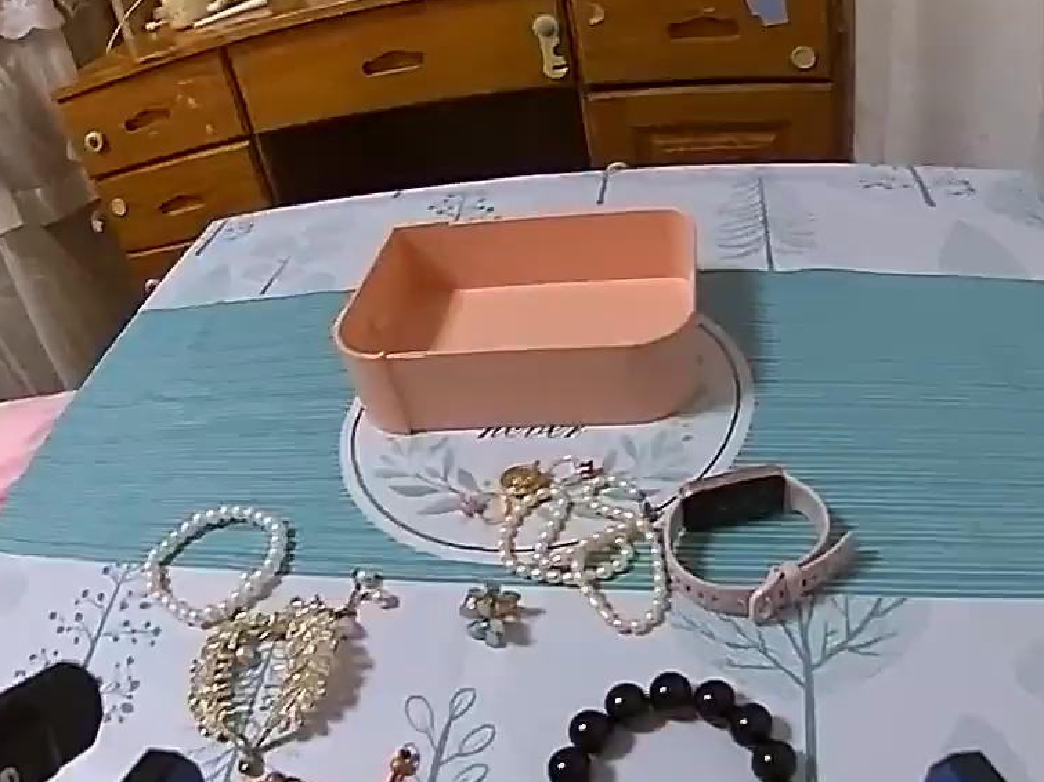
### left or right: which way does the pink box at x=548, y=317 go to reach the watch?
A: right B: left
A

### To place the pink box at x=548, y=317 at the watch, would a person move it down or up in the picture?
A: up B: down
B

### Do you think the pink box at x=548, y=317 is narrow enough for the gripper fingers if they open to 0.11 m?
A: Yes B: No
B

